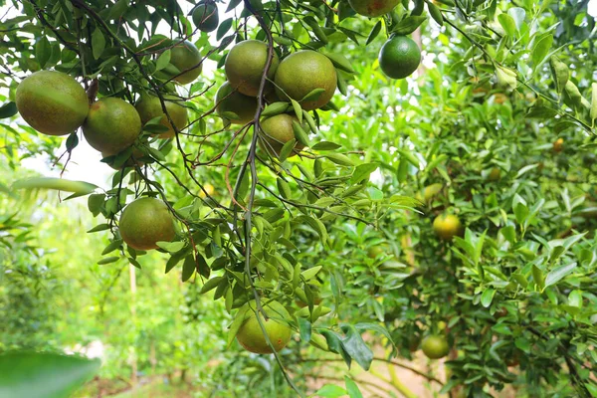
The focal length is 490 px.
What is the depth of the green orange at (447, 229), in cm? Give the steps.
Opposite edges: (432, 227), (462, 227)
Physical size ≈ 7.1 cm
Apparent size = 462 - 432 = 30 px
Depth = focal length × physical size / apparent size = 490 × 7.1 / 30 = 116.0 cm
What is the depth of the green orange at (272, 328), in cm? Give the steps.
Opposite edges: (236, 334), (292, 334)
Physical size ≈ 5.6 cm
Apparent size = 292 - 236 = 56 px
Depth = focal length × physical size / apparent size = 490 × 5.6 / 56 = 49.0 cm
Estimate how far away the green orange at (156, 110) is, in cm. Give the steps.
Opposite edges: (137, 111), (187, 111)
Physical size ≈ 5.8 cm
Apparent size = 187 - 137 = 50 px
Depth = focal length × physical size / apparent size = 490 × 5.8 / 50 = 56.8 cm
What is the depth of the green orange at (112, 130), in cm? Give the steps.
Opposite edges: (82, 127), (141, 127)
Physical size ≈ 6.0 cm
Apparent size = 141 - 82 = 59 px
Depth = focal length × physical size / apparent size = 490 × 6.0 / 59 = 49.8 cm
